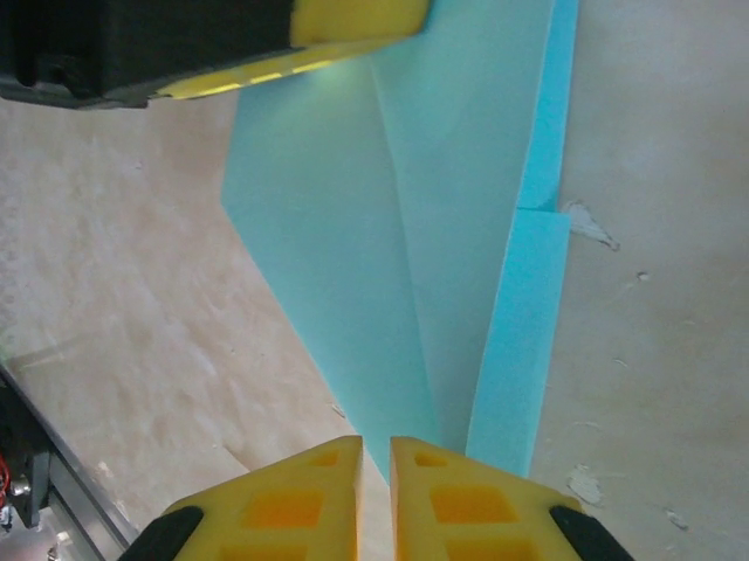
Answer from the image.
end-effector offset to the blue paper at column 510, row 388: 0.030 metres right / 0.006 metres up / 0.015 metres forward
